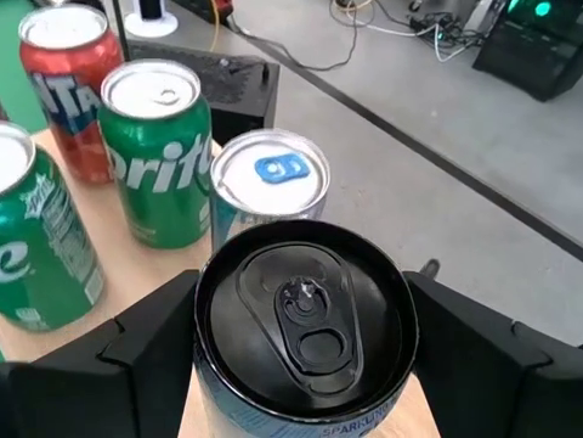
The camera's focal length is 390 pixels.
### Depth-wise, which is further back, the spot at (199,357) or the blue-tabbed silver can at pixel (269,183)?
The blue-tabbed silver can at pixel (269,183).

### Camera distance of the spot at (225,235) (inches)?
6.8 in.

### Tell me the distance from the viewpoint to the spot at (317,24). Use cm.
255.9 cm.

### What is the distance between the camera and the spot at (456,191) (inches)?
67.3 in.

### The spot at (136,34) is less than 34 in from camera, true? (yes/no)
No.

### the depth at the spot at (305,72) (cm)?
217.3 cm.

